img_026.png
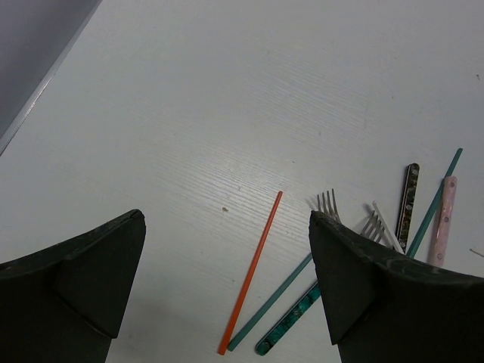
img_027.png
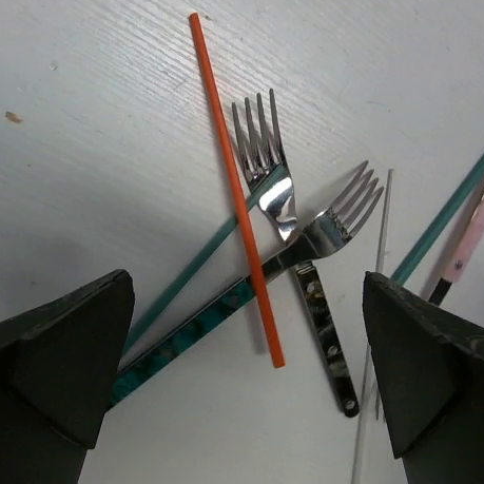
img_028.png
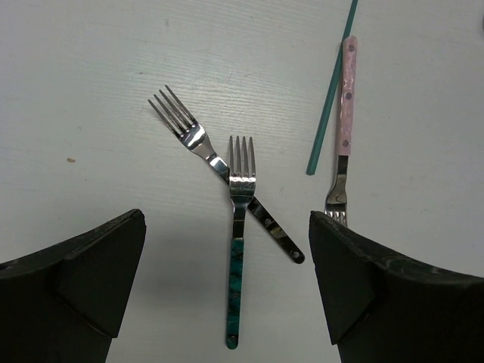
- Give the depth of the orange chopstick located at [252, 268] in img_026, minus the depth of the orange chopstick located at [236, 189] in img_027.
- 11.4 cm
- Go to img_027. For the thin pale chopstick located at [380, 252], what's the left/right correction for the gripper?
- right by 7.8 cm
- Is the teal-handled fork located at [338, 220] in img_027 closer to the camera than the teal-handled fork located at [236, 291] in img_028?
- yep
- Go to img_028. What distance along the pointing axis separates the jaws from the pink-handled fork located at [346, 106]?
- about 16.2 cm
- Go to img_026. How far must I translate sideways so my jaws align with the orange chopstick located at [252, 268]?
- right by 2.3 cm
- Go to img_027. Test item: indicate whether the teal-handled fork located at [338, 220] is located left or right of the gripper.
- right
